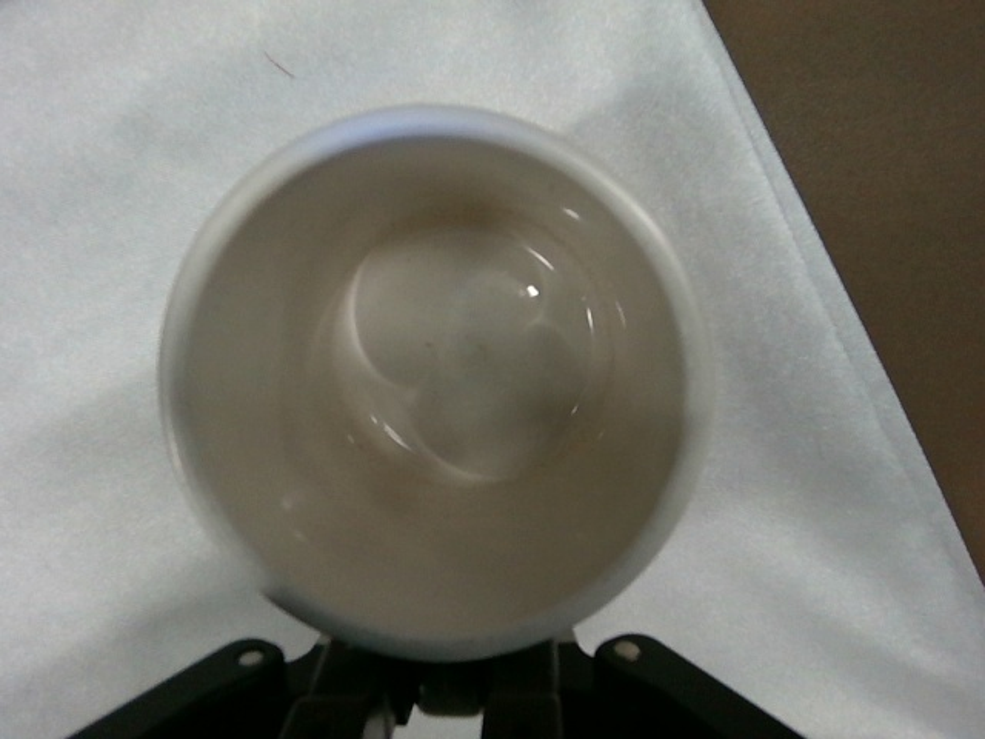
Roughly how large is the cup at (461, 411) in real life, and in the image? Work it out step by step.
Physical size ≈ 14.7 cm
Edge pixels: (264, 163), (609, 597)
Size in the image = √((609 − 264)² + (597 − 163)²) = 554 px
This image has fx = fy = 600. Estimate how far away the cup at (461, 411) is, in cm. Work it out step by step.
Depth = focal length × physical size ÷ size in the image = 600 × 14.7 ÷ 554 = 15.9 cm
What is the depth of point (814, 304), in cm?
17.0
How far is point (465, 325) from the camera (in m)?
0.172
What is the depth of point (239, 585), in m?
0.198
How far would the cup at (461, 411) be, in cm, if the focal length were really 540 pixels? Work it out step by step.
Depth = focal length × physical size ÷ size in the image = 540 × 14.7 ÷ 554 = 14.3 cm
